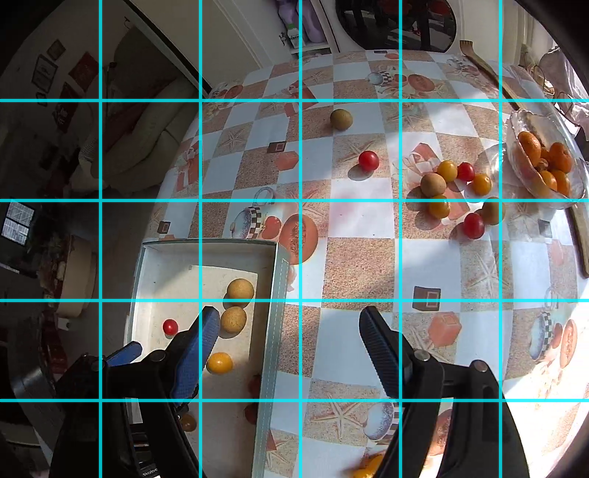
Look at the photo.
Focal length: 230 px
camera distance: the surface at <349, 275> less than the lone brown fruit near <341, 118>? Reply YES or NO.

YES

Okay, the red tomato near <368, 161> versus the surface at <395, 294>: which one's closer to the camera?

surface at <395, 294>

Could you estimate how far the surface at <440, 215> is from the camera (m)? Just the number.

0.165

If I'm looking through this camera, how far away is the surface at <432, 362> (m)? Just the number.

0.062

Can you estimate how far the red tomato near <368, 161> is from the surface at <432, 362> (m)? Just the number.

0.193

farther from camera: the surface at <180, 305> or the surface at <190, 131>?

surface at <190, 131>

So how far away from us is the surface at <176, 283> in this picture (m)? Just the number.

0.266

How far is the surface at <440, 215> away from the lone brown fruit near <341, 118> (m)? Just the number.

0.156

